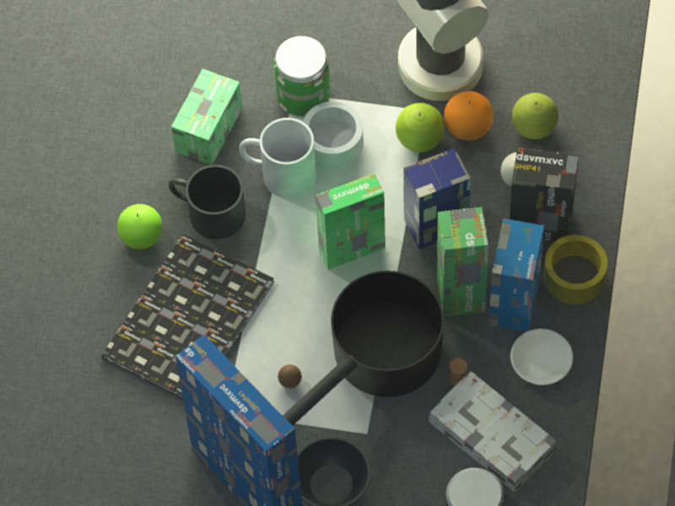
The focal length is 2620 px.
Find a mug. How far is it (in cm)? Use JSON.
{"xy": [285, 157], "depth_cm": 417.8}
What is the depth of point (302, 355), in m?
4.010
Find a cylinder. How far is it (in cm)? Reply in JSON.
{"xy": [456, 371], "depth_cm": 394.4}
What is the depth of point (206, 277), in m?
4.068
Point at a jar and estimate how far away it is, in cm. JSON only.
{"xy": [301, 75], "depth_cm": 412.2}
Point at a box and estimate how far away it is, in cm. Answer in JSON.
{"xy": [461, 261], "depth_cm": 388.9}
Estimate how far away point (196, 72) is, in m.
4.265
